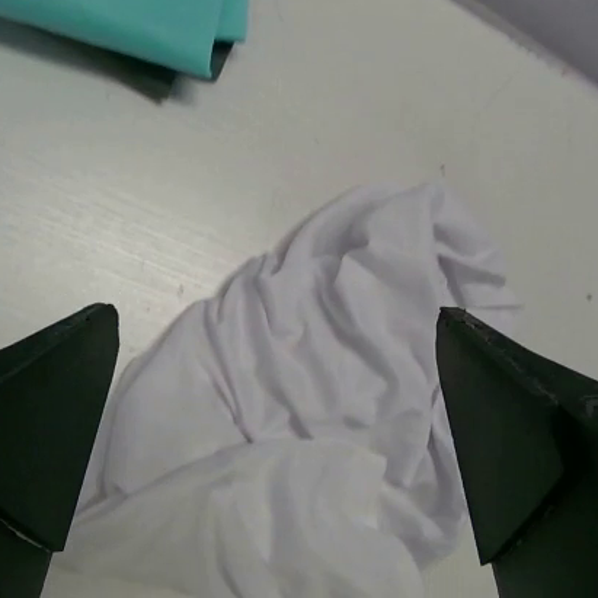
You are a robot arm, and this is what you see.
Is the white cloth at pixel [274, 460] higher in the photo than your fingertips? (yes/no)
no
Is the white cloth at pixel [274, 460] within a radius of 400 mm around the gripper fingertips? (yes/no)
yes
